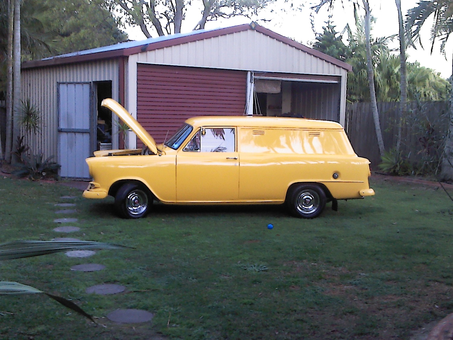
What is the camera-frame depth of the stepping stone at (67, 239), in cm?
682.8
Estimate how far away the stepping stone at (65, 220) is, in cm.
807.0
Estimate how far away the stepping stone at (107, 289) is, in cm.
495.7
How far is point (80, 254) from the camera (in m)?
6.184
